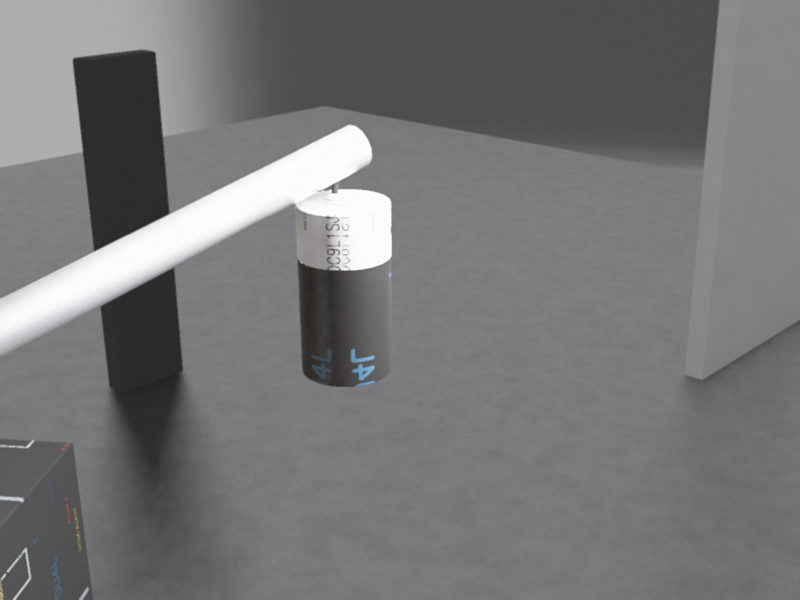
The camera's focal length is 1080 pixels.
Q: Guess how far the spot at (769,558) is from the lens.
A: Roughly 6.9 ft.
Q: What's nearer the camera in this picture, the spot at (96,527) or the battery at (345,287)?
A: The battery at (345,287).
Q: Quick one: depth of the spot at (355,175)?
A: Roughly 16.4 ft.
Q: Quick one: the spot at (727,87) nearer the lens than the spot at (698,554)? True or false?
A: False.
